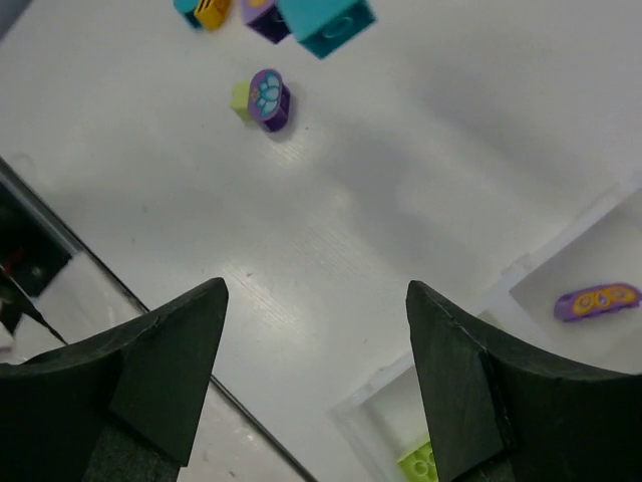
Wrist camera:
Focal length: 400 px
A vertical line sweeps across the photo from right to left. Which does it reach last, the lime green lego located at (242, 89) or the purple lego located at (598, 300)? the lime green lego
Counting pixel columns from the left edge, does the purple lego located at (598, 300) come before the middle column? no
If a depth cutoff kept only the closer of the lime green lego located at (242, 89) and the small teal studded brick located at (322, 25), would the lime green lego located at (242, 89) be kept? no
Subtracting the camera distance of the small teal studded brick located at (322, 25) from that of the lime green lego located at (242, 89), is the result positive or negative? positive
